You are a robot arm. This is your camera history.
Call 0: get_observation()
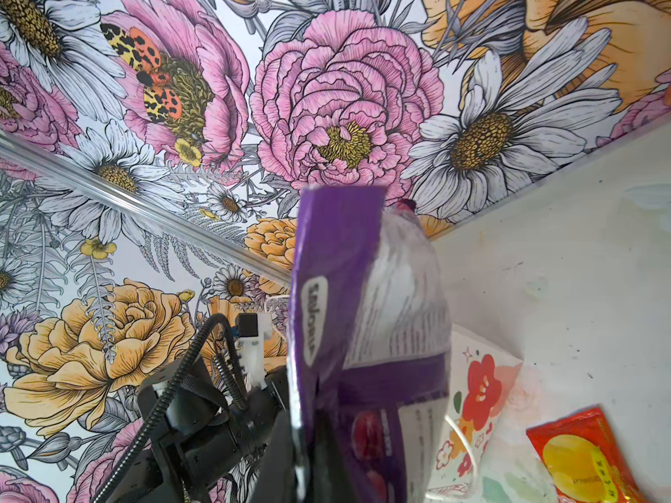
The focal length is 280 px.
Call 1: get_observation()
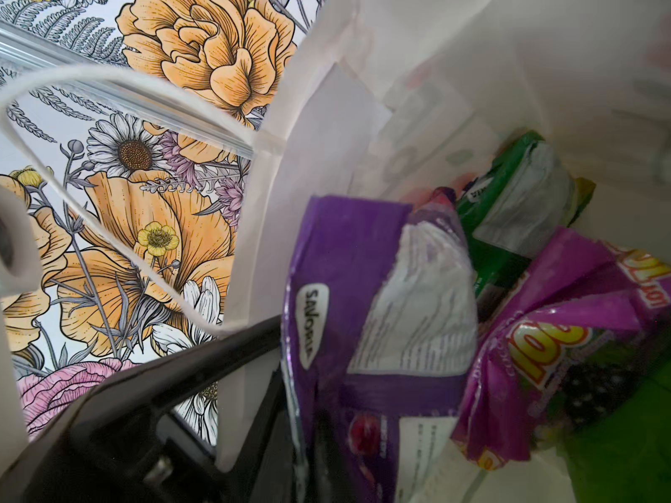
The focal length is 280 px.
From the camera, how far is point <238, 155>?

24.1 in

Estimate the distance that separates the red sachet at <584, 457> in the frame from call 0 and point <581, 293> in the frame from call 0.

7.5 in

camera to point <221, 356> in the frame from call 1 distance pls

3.5 in

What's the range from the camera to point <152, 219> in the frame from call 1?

18.8 in

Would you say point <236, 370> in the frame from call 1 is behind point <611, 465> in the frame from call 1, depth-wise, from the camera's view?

no

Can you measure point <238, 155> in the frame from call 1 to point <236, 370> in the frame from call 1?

23.5 in

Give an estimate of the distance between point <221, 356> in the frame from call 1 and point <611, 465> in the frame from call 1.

9.4 in

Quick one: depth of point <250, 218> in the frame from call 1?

3.9 in

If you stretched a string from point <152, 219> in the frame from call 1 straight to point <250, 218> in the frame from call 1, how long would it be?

19.1 in

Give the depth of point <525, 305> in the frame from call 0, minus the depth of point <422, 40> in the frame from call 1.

15.0 in

